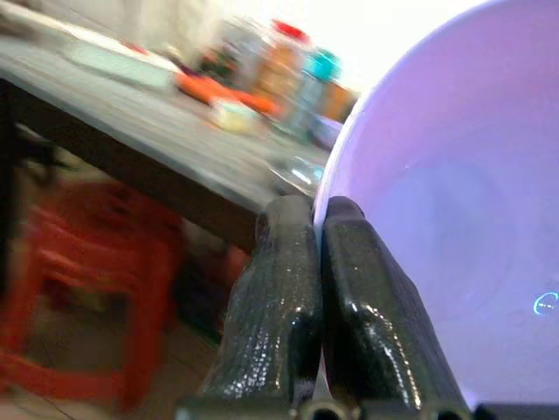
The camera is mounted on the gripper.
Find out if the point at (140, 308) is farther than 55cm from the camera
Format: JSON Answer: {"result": true}
